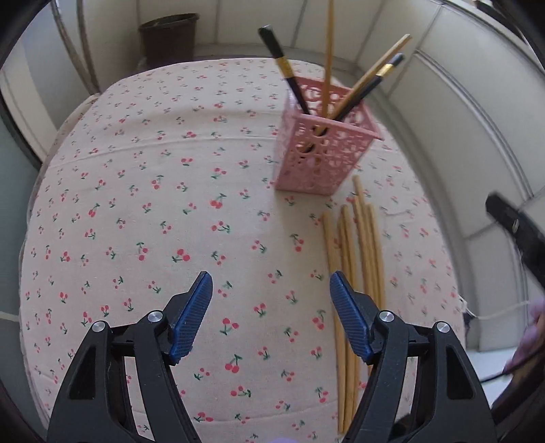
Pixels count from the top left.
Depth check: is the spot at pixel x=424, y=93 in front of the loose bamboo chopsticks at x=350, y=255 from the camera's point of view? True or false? False
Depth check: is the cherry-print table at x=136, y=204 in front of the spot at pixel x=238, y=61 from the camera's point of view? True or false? True
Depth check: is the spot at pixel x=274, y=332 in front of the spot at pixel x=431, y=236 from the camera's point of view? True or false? True
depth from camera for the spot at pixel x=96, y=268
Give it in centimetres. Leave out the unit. 15.3
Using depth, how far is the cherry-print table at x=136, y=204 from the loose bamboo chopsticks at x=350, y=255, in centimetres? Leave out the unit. 23.1
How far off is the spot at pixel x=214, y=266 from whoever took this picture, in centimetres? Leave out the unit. 18.1
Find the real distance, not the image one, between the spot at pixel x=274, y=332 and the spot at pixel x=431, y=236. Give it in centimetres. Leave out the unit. 25.5
